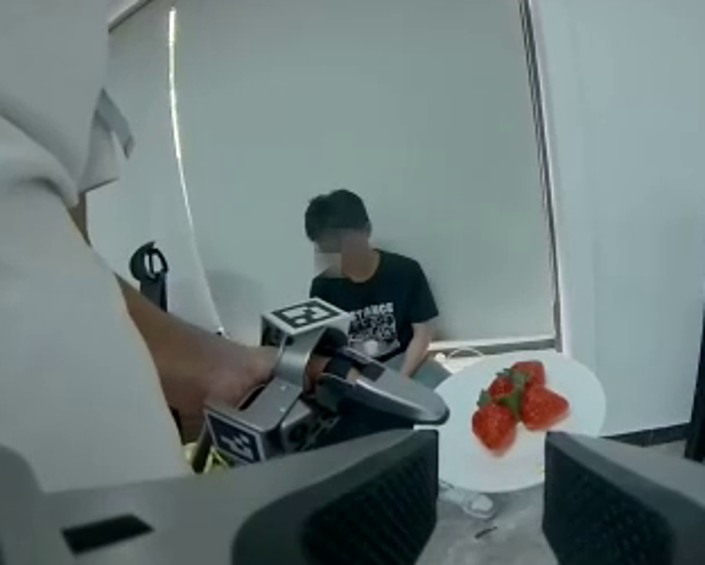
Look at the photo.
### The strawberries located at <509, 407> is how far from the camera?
It's roughly 21.6 cm from the lens.

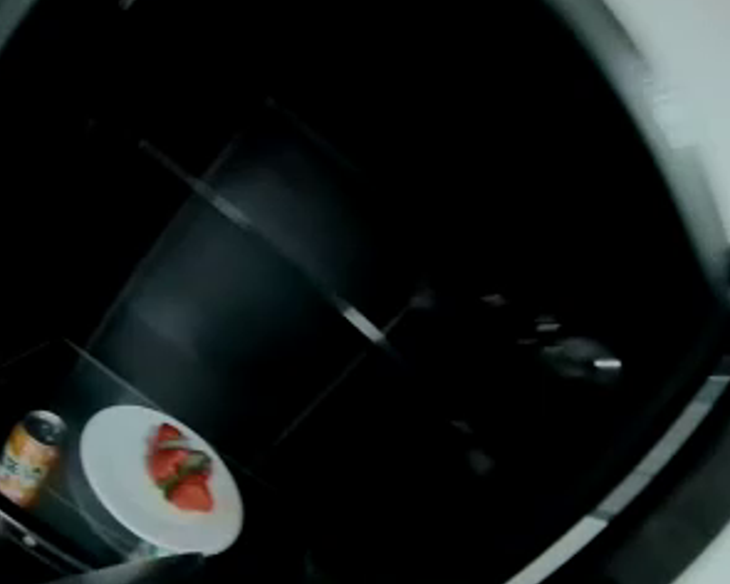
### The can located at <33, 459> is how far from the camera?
It's roughly 24.6 cm from the lens.

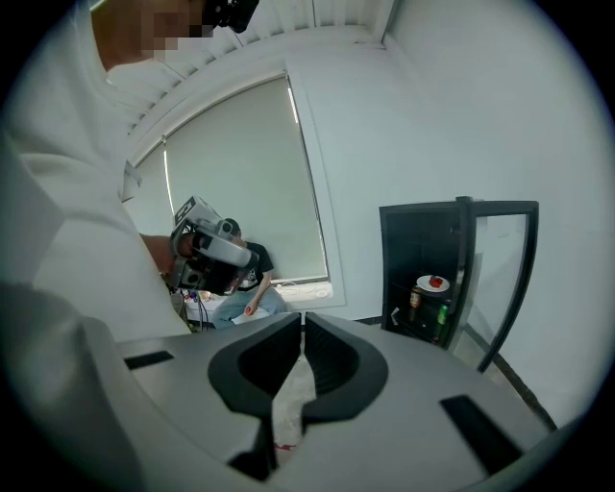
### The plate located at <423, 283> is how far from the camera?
It's roughly 56.2 cm from the lens.

